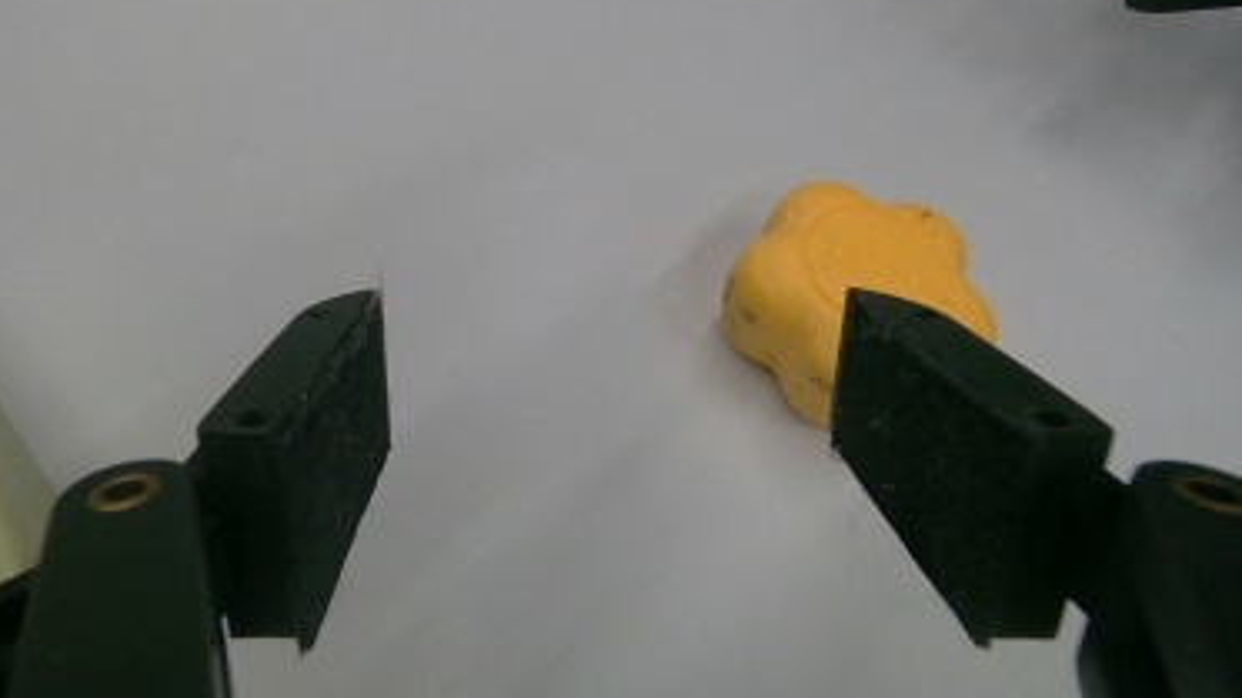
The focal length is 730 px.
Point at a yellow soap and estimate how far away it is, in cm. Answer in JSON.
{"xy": [843, 238], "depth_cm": 18.1}
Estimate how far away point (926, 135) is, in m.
0.252
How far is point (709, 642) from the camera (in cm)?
16.0
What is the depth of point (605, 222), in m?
0.225
